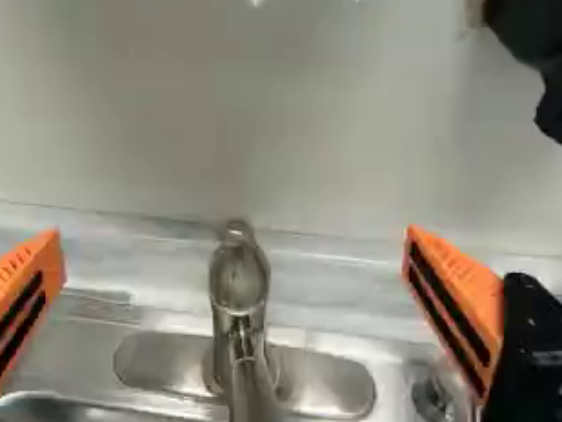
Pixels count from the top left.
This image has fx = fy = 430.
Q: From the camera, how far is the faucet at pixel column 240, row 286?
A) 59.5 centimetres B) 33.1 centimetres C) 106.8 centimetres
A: B
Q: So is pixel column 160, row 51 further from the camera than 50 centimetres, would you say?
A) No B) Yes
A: A
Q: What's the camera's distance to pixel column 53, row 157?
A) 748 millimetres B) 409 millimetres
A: B
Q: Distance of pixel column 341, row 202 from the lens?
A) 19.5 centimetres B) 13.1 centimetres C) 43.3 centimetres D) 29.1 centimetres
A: C
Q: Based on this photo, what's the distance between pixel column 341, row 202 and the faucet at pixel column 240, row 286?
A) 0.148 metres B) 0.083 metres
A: A
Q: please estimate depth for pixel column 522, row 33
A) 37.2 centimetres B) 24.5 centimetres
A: B
